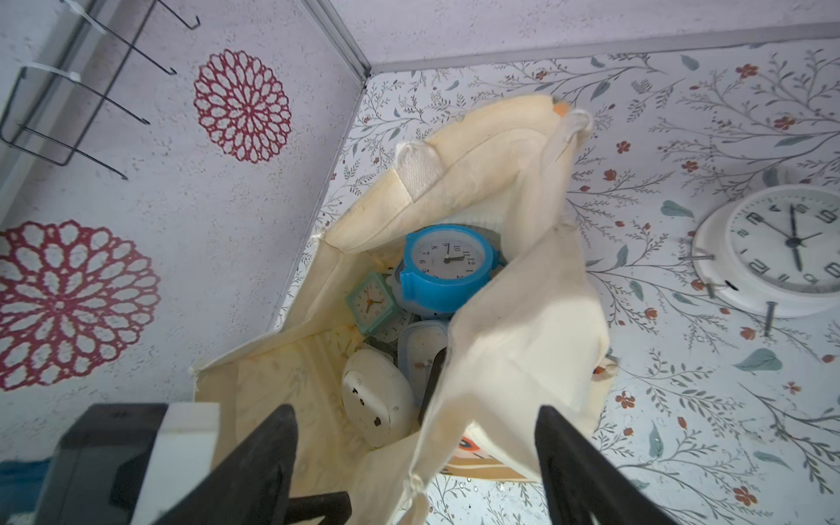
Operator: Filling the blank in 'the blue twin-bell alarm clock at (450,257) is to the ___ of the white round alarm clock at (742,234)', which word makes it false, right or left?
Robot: right
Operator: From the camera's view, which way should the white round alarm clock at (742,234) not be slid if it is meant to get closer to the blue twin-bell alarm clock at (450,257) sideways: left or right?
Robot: right
